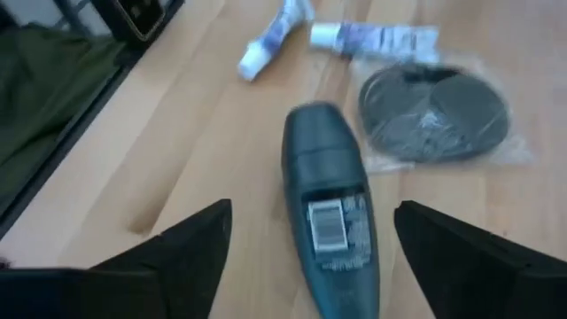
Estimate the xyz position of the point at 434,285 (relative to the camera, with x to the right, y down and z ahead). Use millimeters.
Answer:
(44, 36, 84)

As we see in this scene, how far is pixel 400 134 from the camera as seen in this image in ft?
0.61

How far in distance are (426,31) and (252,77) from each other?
141mm

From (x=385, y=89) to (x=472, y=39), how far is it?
105 millimetres

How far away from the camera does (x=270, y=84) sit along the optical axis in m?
0.23

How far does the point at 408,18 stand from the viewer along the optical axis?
0.26 metres

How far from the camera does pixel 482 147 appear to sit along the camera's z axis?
0.18m

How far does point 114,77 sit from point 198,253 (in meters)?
0.23

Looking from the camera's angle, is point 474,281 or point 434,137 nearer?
point 474,281

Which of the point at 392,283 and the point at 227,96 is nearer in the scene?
the point at 392,283

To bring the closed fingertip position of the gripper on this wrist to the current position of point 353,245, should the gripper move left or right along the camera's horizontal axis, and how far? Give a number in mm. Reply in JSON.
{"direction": "right", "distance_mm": 21}

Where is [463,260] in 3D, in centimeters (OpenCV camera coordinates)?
(4.5, 2.4, 7.2)

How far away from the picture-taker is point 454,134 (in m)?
0.18

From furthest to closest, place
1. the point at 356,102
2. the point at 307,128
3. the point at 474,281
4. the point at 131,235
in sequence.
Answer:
the point at 356,102, the point at 131,235, the point at 307,128, the point at 474,281

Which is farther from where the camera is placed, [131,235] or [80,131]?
[80,131]

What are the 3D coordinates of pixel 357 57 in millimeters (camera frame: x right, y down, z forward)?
(56, -82, 226)

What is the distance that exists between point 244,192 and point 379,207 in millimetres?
86

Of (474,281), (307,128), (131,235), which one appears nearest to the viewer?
(474,281)

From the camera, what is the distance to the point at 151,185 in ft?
0.64

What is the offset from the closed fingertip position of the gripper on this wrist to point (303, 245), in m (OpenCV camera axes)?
(-0.002, 0.021, 0.031)

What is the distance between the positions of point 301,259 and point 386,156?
0.294 feet

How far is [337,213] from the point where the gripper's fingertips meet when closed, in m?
0.03

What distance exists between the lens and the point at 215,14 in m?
0.28

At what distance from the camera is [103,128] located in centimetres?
22.2

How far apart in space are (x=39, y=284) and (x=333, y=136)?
0.421 ft

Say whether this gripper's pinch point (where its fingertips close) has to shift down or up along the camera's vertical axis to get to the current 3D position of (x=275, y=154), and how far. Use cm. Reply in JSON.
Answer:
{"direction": "up", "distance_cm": 2.4}

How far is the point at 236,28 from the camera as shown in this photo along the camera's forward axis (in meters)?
0.27
